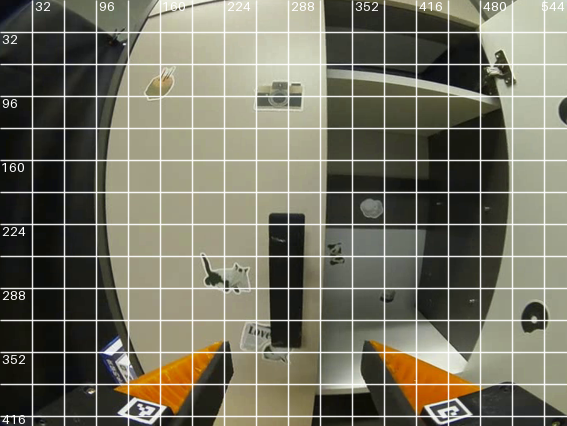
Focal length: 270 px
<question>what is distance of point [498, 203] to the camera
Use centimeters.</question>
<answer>27.5</answer>
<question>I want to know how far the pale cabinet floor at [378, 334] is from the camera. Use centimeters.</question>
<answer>42.7</answer>
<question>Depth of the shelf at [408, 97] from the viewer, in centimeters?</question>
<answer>30.2</answer>
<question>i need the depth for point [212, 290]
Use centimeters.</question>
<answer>26.6</answer>
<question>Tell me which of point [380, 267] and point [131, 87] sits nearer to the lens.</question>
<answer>point [131, 87]</answer>
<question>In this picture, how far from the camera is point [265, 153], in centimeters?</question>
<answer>24.9</answer>
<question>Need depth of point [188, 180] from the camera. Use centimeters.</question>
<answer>25.7</answer>
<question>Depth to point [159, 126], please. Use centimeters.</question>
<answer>25.6</answer>
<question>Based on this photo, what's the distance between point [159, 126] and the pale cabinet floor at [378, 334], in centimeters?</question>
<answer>51.1</answer>
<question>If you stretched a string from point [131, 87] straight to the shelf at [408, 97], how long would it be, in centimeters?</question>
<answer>35.7</answer>
